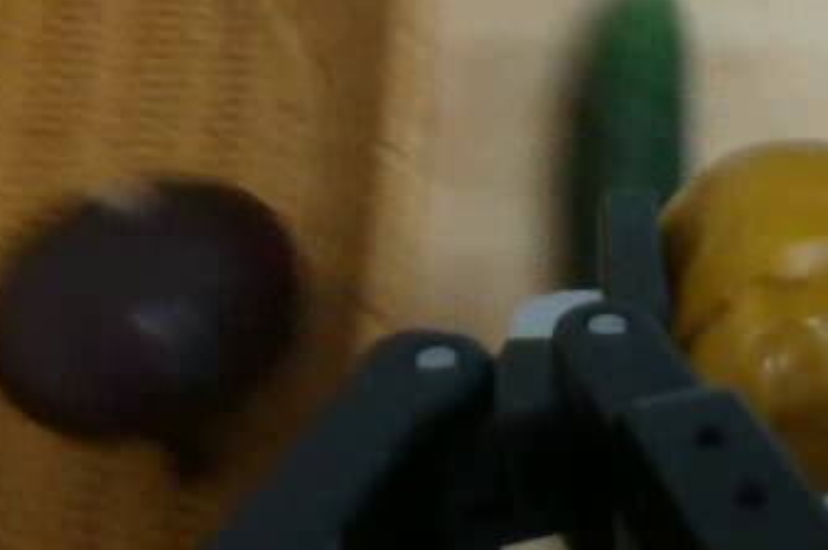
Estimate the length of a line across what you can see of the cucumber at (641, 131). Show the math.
True size ≈ 3.6 cm
Opposite edges: (566, 131), (686, 131)
Size in pixels = 686 − 566 = 120 px
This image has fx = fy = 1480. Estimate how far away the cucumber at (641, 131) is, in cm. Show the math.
Distance = focal length × true size ÷ size in pixels = 1480 × 3.6 ÷ 120 = 44.4 cm
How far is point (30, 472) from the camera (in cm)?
42.5
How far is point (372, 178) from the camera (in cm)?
41.7
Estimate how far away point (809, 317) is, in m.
0.170
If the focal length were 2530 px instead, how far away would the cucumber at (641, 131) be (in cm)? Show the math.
Distance = focal length × true size ÷ size in pixels = 2530 × 3.6 ÷ 120 = 75.9 cm
